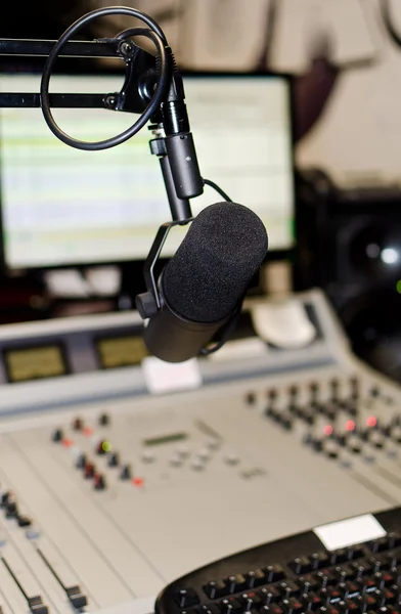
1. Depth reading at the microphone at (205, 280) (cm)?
It's 112 centimetres away.
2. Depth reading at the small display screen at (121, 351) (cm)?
It's 176 centimetres away.
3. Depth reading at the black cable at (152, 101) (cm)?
It's 109 centimetres away.
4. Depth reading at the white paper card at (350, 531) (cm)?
It's 133 centimetres away.
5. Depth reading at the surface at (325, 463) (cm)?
It's 153 centimetres away.
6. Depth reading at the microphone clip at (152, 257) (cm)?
It's 119 centimetres away.
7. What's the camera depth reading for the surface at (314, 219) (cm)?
The depth is 202 centimetres.
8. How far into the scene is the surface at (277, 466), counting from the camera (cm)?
Looks like 152 centimetres.
